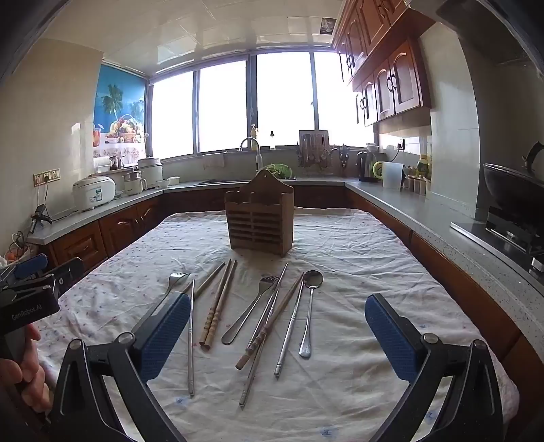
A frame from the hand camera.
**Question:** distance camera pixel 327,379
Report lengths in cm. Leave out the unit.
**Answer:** 17.6

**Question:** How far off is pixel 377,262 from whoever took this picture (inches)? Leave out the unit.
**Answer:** 15.9

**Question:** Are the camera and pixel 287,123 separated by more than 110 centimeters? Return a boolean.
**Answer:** True

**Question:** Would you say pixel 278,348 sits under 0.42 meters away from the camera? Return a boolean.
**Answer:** True

